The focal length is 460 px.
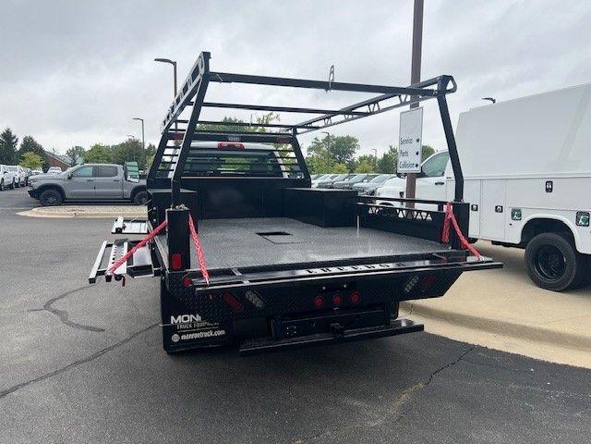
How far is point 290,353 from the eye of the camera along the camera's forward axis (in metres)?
4.18

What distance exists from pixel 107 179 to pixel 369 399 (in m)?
17.6

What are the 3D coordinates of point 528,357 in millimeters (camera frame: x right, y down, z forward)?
(2103, 1220, 4137)

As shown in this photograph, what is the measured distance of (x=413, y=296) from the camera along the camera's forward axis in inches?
140

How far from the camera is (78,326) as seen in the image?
481 centimetres

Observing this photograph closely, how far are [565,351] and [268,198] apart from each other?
391 centimetres

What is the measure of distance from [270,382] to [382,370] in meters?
0.95

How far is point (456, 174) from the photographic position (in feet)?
12.7

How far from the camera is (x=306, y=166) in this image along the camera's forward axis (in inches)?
274

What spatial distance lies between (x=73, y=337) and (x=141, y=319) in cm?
73

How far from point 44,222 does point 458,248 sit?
44.1 feet

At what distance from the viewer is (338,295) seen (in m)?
3.26

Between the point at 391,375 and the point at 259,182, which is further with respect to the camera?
the point at 259,182

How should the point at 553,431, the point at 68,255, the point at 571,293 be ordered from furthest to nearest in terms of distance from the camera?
the point at 68,255 > the point at 571,293 > the point at 553,431

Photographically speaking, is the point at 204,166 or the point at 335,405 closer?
the point at 335,405

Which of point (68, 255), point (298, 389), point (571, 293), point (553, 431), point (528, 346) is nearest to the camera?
point (553, 431)

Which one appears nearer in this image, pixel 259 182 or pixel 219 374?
pixel 219 374

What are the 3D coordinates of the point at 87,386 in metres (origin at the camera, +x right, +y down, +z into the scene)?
(-1.58, 1.24, 3.47)

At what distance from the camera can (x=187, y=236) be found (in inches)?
114

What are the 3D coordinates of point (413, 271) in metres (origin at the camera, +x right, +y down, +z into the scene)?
(0.83, 0.35, 3.23)

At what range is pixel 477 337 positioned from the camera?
15.2 ft

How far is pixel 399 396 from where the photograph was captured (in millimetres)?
3373

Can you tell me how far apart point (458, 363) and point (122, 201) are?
18323mm
